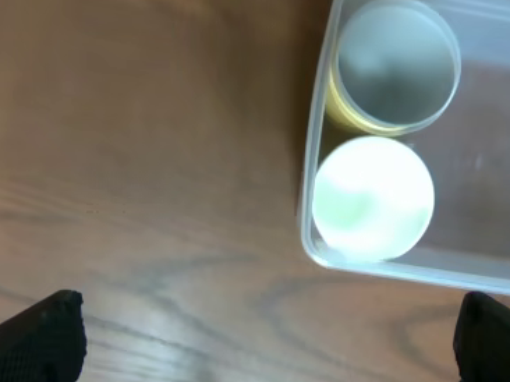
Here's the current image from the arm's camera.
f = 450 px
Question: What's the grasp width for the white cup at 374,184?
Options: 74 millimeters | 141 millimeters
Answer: 74 millimeters

